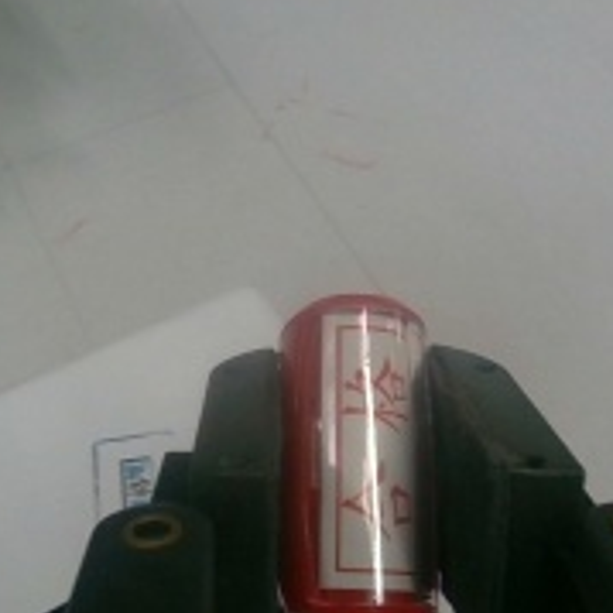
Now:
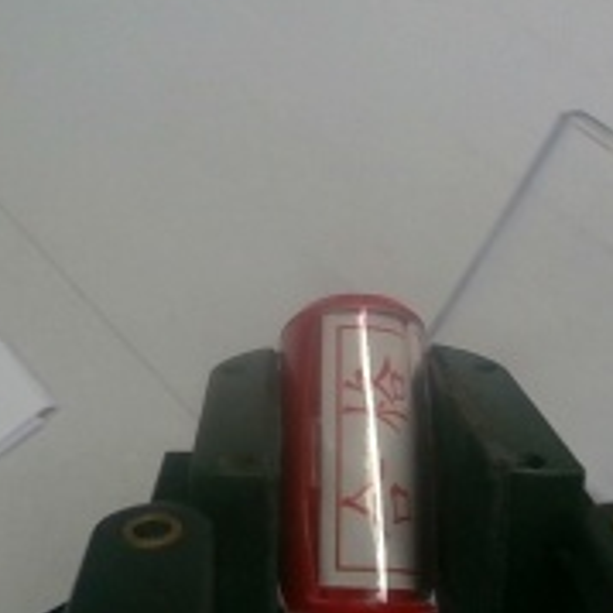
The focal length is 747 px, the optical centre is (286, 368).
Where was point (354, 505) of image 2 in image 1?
moved
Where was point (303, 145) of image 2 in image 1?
out of view
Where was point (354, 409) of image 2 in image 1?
moved
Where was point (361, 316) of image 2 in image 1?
moved
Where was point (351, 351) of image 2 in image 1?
moved
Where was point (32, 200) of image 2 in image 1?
[422, 300]
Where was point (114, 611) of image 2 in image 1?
on the gripper
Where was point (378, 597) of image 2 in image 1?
moved
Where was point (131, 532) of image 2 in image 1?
on the gripper
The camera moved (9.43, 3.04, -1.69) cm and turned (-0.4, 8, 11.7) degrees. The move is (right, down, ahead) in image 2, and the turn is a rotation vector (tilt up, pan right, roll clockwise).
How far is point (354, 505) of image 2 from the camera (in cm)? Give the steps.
In image 1: it moved, so can't triangulate
Estimated depth ≈ 8.8 cm
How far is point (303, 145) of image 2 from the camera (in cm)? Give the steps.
In image 1: out of view, so can't triangulate
Estimated depth ≈ 27.7 cm
